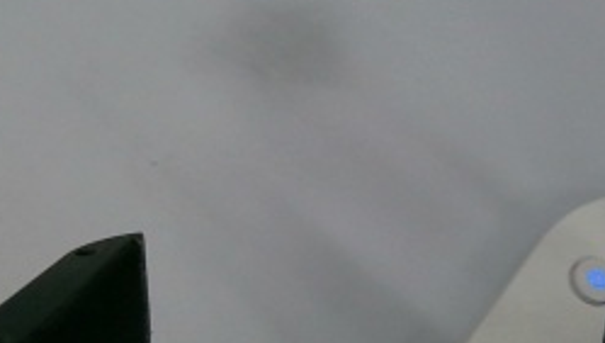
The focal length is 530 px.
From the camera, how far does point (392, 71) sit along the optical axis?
25.2 cm

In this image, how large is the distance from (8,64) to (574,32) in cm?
27.8

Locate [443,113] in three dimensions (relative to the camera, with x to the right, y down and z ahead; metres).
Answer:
(0.064, -0.026, 0.239)

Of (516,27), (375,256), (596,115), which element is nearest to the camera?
(375,256)

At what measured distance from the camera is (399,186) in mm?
224

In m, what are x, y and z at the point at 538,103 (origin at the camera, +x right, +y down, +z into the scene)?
(0.107, -0.031, 0.237)

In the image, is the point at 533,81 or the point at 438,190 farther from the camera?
the point at 533,81

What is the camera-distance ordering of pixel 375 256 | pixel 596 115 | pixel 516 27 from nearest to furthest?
pixel 375 256 → pixel 596 115 → pixel 516 27

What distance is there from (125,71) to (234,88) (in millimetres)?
56

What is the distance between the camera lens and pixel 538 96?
23.9cm

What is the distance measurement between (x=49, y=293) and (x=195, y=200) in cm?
15.7

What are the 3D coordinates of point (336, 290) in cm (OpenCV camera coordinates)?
(1.4, 4.7, 20.5)

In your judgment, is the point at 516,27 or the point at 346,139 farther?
the point at 516,27

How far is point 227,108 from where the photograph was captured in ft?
0.820

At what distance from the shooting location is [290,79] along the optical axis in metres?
0.254

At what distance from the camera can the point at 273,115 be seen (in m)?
0.246

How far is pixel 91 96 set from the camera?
0.260 meters

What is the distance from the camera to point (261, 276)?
21.1cm

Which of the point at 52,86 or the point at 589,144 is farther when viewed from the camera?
the point at 52,86

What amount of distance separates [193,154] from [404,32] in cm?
11.7

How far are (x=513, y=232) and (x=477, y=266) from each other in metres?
0.022

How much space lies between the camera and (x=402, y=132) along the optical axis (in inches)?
9.29

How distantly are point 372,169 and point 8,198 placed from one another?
0.161 metres
